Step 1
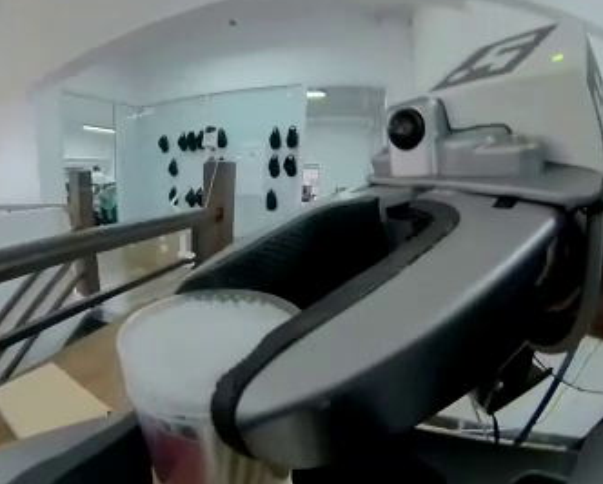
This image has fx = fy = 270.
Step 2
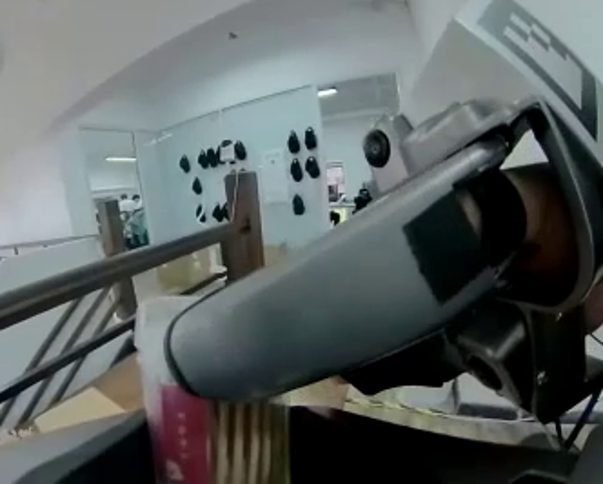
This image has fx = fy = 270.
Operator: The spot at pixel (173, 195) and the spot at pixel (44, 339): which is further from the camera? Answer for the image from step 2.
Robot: spot at pixel (173, 195)
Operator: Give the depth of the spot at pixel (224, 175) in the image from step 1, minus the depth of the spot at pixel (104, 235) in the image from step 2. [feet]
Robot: -1.6
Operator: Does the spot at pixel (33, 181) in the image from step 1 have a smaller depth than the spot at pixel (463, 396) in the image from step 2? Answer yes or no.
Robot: No.
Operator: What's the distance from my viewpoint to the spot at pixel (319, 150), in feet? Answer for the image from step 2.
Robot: 10.8
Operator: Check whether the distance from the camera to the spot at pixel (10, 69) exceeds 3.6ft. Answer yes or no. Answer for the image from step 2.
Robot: Yes.
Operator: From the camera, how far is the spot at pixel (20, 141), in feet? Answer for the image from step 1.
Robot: 6.6
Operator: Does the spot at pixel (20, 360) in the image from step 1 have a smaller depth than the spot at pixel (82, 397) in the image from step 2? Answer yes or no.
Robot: No.
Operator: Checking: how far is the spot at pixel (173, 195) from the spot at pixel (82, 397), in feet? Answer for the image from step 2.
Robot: 13.0
